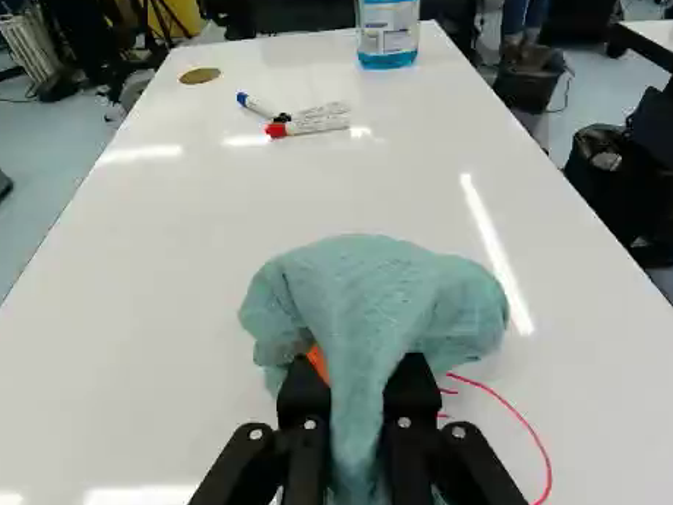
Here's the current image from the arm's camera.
camera distance: the spot at pixel (606,280) less than the spot at pixel (174,147)? True or false?
true
Determine whether the spot at pixel (120,79) is located at a distance greater than 60 inches from the camera. True or false?
true
Along the viewing direction, how far away is the spot at pixel (180,135)? (in inches) Leave out the unit.
21.9
In this image, is the spot at pixel (666,409) over 6.1 inches away from the camera? True or false?
true
Nearer to camera: the spot at pixel (2,70), or the spot at pixel (68,294)?
spot at pixel (68,294)
If I drew a straight line from the spot at pixel (120,79) to the spot at pixel (606,280), how long would it be? (in inches) Leave out the unit.
120.2
How far is the spot at pixel (174,147) from the spot at pixel (180,135)? (in inches) Leave out the unit.
1.4
Straight-line distance, the spot at pixel (68,294) to the spot at pixel (2,70)? (in inches) Leave out the unit.
176.6
